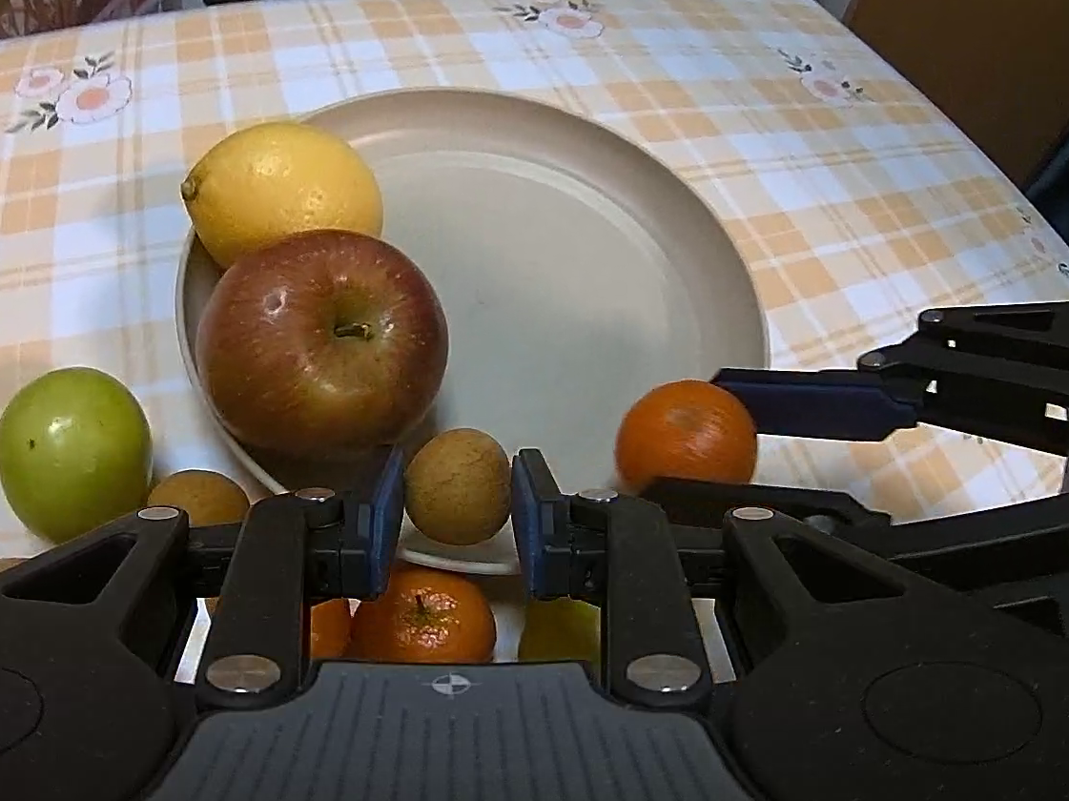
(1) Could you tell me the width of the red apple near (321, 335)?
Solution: 2.5 inches
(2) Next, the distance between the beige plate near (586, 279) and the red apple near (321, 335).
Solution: 5.0 inches
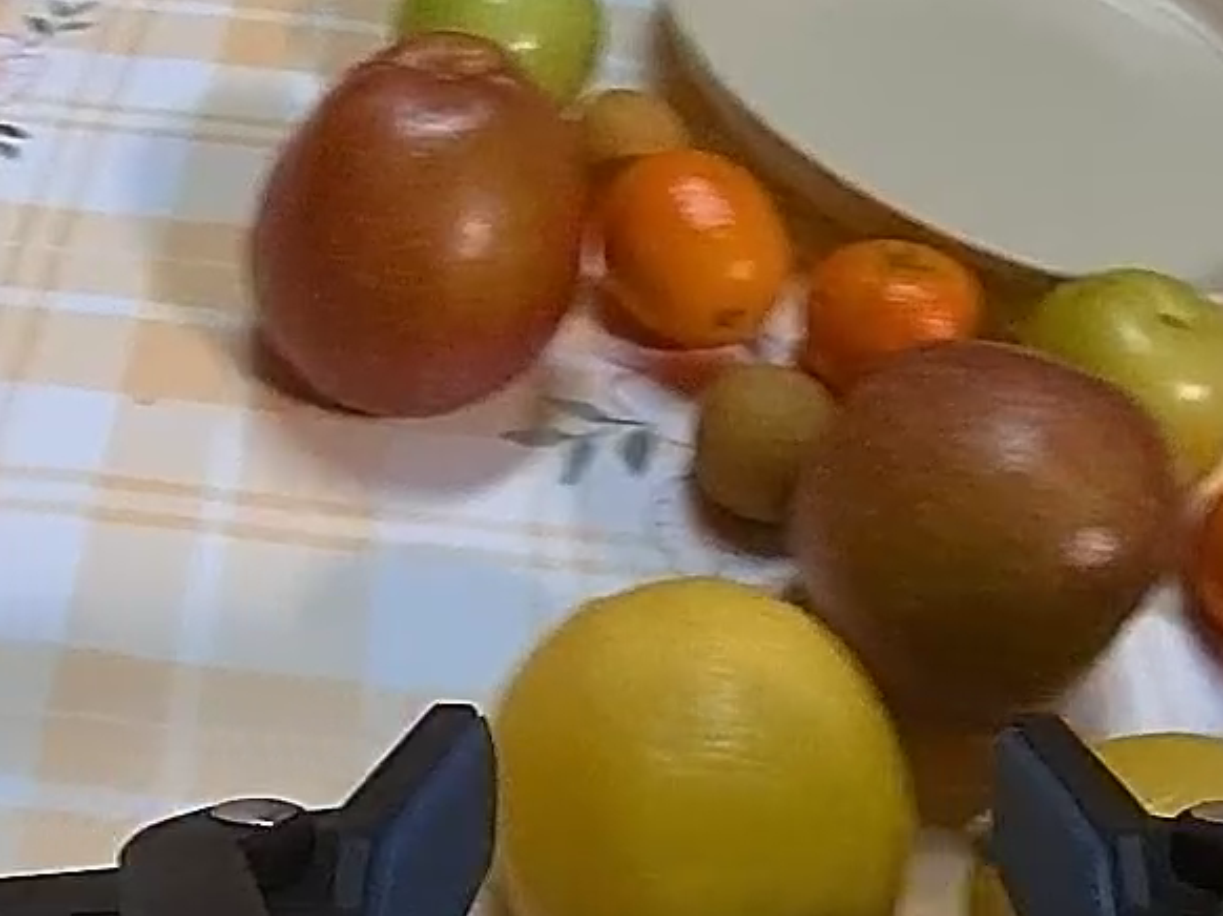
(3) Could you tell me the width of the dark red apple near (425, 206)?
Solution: 2.5 inches
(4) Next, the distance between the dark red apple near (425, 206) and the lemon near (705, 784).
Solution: 4.4 inches
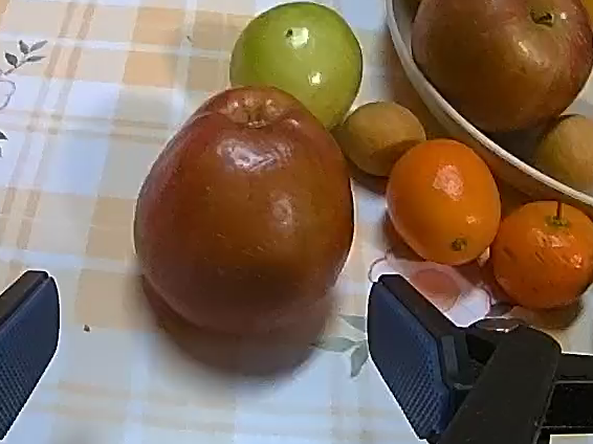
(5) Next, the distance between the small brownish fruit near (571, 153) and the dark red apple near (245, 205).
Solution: 5.0 inches
